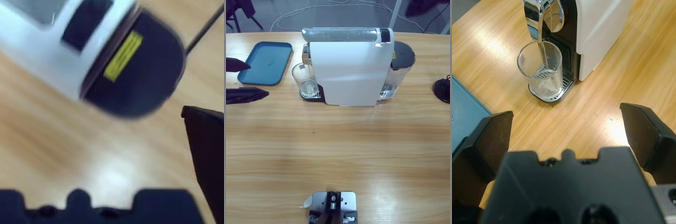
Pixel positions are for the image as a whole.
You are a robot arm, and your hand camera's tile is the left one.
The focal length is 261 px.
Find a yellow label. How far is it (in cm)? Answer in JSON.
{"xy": [124, 54], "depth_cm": 24.2}
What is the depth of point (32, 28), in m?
0.20
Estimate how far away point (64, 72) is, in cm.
21.7
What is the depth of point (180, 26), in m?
0.40
